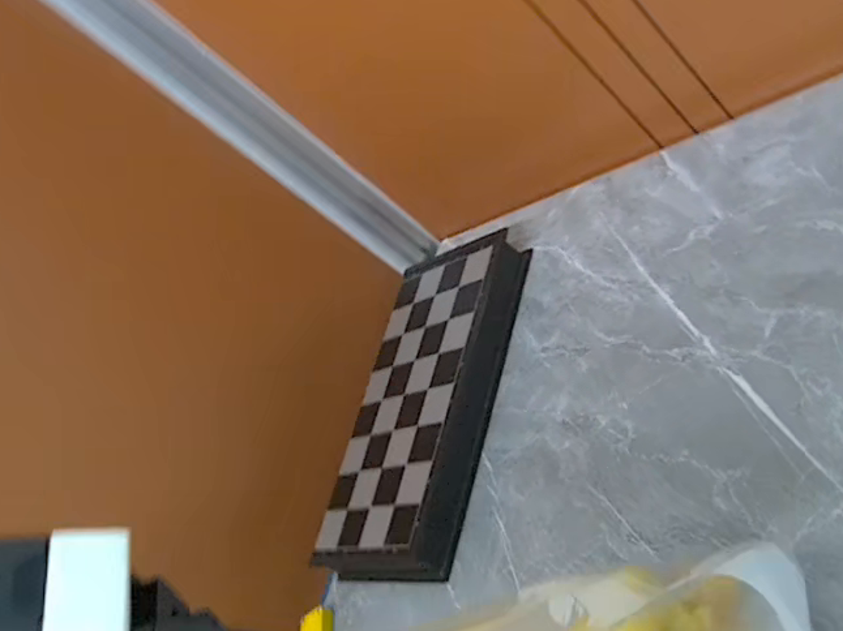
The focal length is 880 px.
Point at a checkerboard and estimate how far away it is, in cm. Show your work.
Pixel: (403, 466)
Edges: (377, 578), (468, 242)
Span in pixels = sqrt((468 - 377)**2 + (578 - 242)**2) = 348 px
Actual span ~ 31.6 cm
Distance = focal length * actual span / span in pixels = 880 * 31.6 / 348 = 79.9 cm
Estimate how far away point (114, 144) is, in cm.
85.1
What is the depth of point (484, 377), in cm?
78.2
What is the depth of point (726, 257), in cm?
65.5
